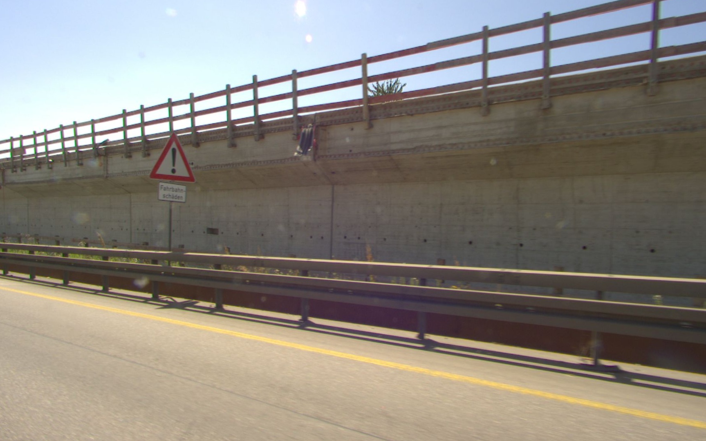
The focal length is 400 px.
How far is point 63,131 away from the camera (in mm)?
16773

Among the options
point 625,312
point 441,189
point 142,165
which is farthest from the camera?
point 142,165

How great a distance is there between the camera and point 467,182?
9527mm

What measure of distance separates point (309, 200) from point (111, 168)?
8.97 m

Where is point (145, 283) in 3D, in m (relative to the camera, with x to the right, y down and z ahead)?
(-5.14, 1.49, 9.81)

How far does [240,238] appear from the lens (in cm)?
1336

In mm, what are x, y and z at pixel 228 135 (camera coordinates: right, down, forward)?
(-3723, -2442, 11944)

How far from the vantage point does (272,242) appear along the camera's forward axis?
12.6 metres

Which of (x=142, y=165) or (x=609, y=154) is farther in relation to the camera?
(x=142, y=165)

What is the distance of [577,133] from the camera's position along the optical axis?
7.53m

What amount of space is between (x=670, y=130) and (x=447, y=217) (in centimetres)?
444

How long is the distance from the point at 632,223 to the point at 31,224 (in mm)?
26853

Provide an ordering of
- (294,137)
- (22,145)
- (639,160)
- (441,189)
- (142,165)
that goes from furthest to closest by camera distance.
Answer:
1. (22,145)
2. (142,165)
3. (294,137)
4. (441,189)
5. (639,160)

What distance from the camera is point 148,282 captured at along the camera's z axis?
9738 mm

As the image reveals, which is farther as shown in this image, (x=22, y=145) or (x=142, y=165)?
(x=22, y=145)

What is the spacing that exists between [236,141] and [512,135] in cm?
763

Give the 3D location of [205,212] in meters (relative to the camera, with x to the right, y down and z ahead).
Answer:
(-5.27, -0.27, 14.21)

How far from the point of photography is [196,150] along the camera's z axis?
12.8 meters

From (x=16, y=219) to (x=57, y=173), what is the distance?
824cm

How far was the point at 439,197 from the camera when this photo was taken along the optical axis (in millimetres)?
9884

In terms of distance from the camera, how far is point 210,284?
700cm

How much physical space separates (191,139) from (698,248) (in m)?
13.2

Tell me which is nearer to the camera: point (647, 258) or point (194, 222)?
point (647, 258)
